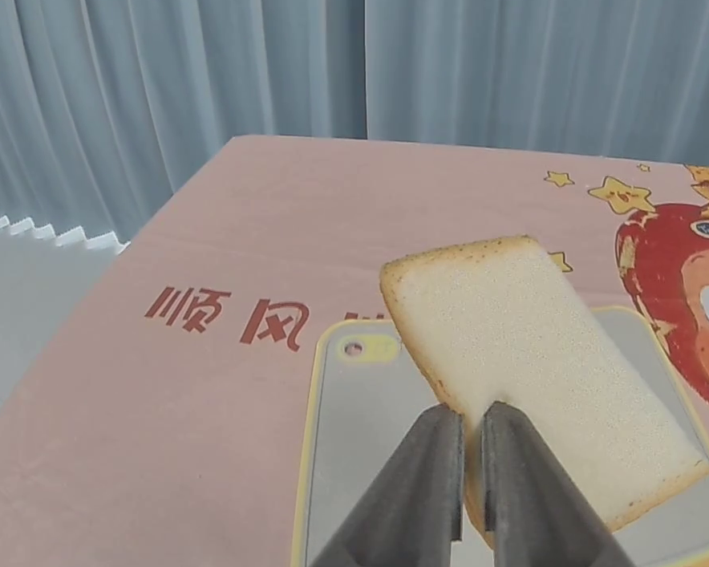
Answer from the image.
(1) Estimate, in the real 3D scene, the distance from the bread at (541, 371) to the point at (239, 41). Reply in plain English.
Solution: Taking depth into account, the bread at (541, 371) and the point at (239, 41) are 116.3 centimetres apart.
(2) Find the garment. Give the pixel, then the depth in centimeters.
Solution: The camera can't see the garment from here.
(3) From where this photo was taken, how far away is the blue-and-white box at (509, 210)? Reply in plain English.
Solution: This image doesn't seem to have a blue-and-white box in it.
